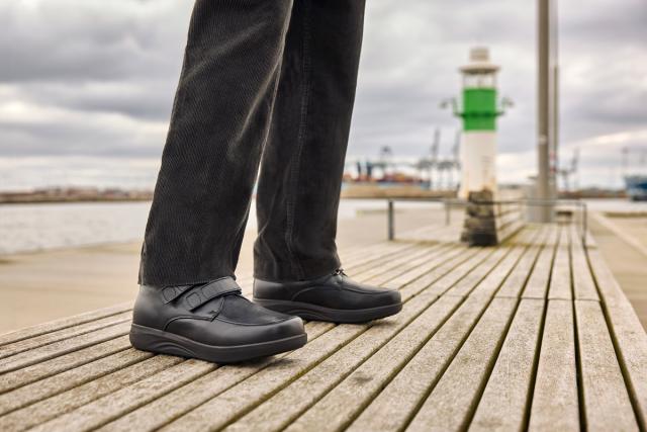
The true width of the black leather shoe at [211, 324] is thirteen centimetres.
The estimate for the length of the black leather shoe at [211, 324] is twenty-seven centimetres.
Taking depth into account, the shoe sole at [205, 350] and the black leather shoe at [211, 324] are four centimetres apart.
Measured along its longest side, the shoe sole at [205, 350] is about twenty-seven centimetres.
